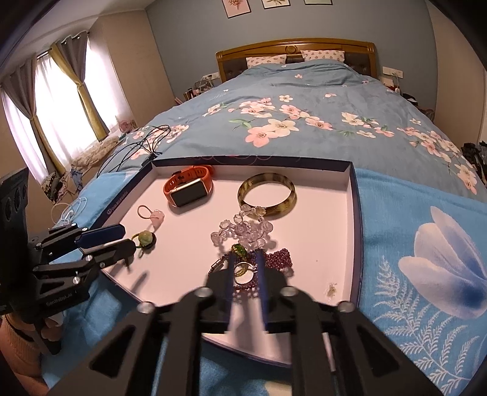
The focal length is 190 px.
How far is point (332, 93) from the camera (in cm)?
78.6
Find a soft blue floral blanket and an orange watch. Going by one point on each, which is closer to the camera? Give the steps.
Soft blue floral blanket: at (274, 99), depth ≈ 66.7 cm
Orange watch: at (190, 185), depth ≈ 20.8 cm
Depths: 20.8 < 66.7
Closer: orange watch
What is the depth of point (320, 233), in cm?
15.6
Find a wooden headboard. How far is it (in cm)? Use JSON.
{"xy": [232, 66], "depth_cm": 169.9}
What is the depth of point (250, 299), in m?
0.130
